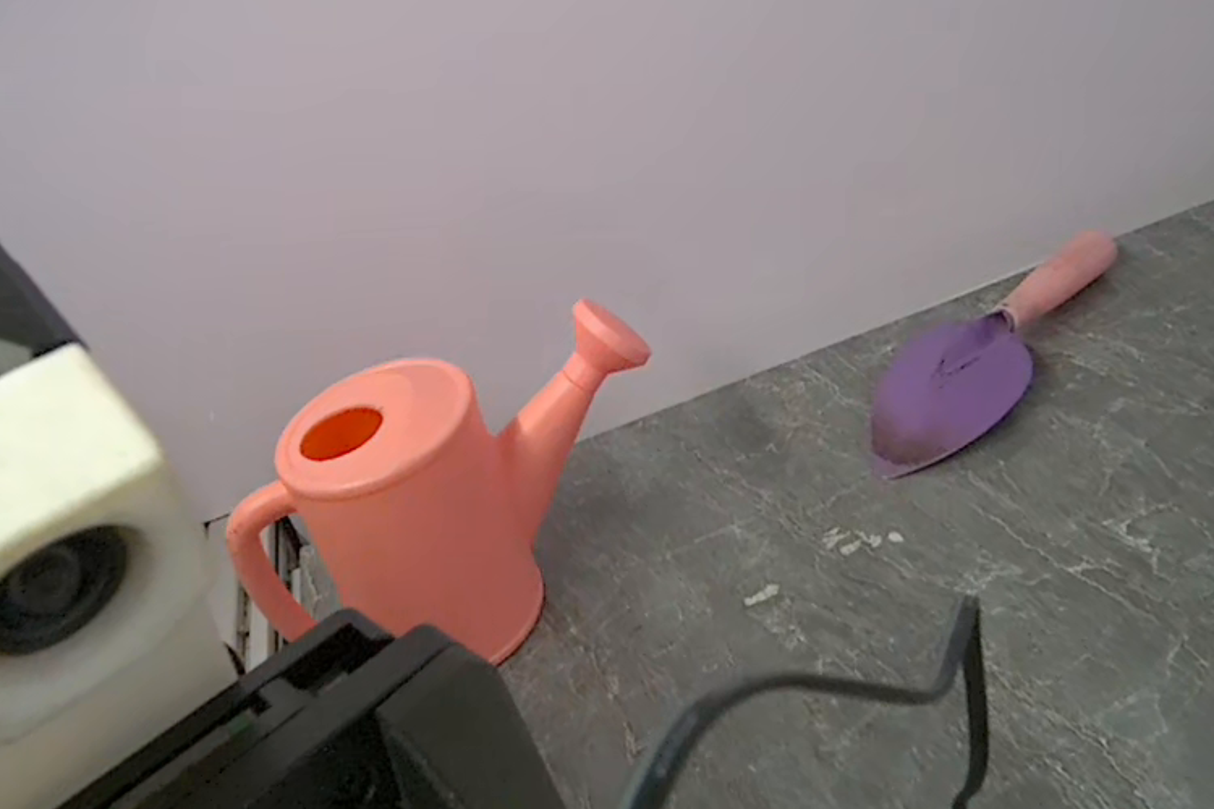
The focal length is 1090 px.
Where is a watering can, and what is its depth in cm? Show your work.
Pixel: (420, 499)
Edges: (300, 411), (543, 514)
Size in pixels = √((543 − 300)² + (514 − 411)²) = 264 px
Actual size ≈ 12.4 cm
Depth = focal length × actual size / size in pixels = 1090 × 12.4 / 264 = 51.2 cm
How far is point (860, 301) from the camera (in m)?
0.702
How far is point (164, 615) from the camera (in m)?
0.132
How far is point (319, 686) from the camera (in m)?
0.188
